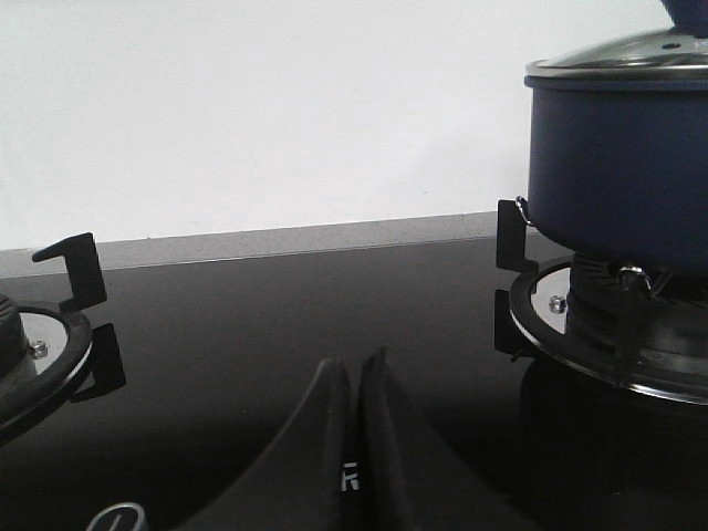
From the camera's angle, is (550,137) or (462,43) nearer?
(550,137)

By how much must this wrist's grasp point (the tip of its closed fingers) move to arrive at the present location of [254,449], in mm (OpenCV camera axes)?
(-45, 61, 135)

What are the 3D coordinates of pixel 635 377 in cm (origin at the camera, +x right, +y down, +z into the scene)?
(13.5, 6.5, 26.5)

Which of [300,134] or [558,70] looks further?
[300,134]

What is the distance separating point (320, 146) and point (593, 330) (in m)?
0.33

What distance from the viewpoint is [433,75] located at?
0.53 meters

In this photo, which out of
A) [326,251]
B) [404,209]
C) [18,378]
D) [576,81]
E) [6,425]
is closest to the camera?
[576,81]

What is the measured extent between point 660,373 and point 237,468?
0.665ft

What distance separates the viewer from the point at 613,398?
26.6cm

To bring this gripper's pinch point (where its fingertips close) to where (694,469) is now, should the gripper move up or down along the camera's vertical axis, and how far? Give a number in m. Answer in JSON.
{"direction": "down", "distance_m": 0.058}

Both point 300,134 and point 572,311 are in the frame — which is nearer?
point 572,311

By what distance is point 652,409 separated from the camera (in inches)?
10.08

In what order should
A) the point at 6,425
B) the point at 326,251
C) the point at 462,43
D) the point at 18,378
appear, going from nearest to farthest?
the point at 6,425, the point at 18,378, the point at 326,251, the point at 462,43

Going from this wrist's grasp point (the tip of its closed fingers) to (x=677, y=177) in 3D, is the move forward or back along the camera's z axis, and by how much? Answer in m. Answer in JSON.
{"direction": "forward", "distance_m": 0.115}

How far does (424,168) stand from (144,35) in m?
0.29

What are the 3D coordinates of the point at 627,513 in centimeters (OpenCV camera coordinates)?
(10.1, 10.0, 20.4)

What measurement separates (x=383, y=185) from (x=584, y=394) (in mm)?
331

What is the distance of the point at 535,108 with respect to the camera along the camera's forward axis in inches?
11.54

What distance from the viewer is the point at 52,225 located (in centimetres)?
55.1

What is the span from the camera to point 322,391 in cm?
9.6

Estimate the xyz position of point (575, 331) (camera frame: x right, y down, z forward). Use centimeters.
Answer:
(12.2, 4.8, 30.2)

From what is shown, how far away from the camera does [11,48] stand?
49.6 centimetres

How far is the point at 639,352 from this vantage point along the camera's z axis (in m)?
0.27

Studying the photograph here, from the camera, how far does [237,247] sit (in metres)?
0.52

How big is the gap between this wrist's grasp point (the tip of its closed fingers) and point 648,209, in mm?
187

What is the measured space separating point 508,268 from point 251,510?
0.37 m

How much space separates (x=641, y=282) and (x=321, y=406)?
219 millimetres
